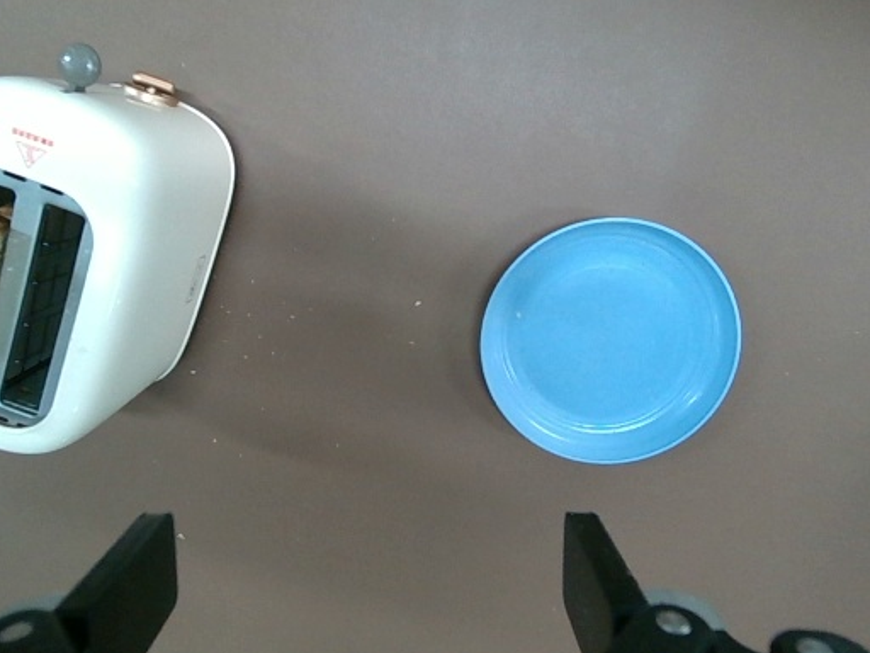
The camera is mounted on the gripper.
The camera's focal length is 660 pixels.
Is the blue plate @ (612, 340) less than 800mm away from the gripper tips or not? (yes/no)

yes

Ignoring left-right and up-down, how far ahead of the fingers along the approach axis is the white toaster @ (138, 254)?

0.223m

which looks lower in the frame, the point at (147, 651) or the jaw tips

the point at (147, 651)

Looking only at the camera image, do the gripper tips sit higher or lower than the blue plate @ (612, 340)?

lower

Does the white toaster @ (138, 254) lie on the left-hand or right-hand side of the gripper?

left

